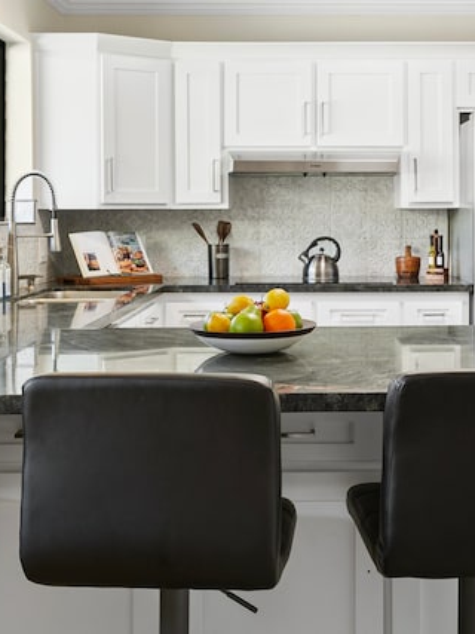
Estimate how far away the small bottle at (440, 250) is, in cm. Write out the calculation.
Edges: (437, 230), (439, 269)
True span ~ 21.7 cm
Apparent span = sqrt((439 - 437)**2 + (269 - 230)**2) = 39 px
Focal length ~ 920 px
Distance from the camera = focal length * true span / apparent span = 920 * 21.7 / 39 = 511.9 cm
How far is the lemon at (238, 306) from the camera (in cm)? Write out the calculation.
Edges: (227, 312), (252, 298)
True span ~ 6.8 cm
Apparent span = sqrt((252 - 227)**2 + (312 - 298)**2) = 29 px
Distance from the camera = focal length * true span / apparent span = 920 * 6.8 / 29 = 215.7 cm
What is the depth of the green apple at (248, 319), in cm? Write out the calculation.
Edges: (229, 323), (263, 323)
True span ~ 7.5 cm
Apparent span = 263 - 229 = 34 px
Distance from the camera = focal length * true span / apparent span = 920 * 7.5 / 34 = 202.9 cm
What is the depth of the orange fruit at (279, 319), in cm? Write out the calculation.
Edges: (264, 327), (300, 328)
True span ~ 8.1 cm
Apparent span = sqrt((300 - 264)**2 + (328 - 327)**2) = 36 px
Distance from the camera = focal length * true span / apparent span = 920 * 8.1 / 36 = 207.0 cm
